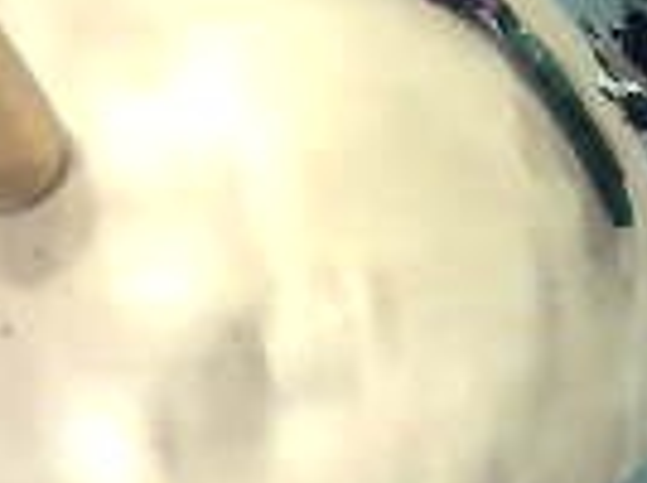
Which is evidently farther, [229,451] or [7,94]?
[229,451]

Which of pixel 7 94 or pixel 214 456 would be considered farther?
pixel 214 456

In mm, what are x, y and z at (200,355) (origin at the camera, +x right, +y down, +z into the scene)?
(-81, 77, 236)

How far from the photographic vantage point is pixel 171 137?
0.917 feet

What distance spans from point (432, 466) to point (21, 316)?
1.136 feet

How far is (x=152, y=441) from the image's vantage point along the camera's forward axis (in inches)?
8.10

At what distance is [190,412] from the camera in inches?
8.72

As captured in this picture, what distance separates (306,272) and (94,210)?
0.166 metres

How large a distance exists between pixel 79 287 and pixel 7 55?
16.4 cm

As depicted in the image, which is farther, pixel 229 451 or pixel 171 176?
pixel 171 176

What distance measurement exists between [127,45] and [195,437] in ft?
1.130

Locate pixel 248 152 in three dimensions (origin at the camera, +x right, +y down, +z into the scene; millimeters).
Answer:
(-54, -71, 295)

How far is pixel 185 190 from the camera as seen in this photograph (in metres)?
0.269

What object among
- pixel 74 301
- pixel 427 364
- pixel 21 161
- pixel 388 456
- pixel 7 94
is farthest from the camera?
pixel 427 364

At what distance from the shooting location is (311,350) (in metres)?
0.263

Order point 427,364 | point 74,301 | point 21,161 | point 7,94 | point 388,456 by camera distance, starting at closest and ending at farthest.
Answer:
point 7,94, point 21,161, point 74,301, point 388,456, point 427,364

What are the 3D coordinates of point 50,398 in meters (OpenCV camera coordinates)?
(-0.187, 0.106, 0.188)

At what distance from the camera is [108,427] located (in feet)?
0.649

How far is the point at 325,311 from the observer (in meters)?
0.275

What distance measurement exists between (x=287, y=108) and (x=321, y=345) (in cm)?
19.2

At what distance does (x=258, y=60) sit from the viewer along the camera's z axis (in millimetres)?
329

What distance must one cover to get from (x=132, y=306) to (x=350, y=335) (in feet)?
0.526

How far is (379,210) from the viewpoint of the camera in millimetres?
315
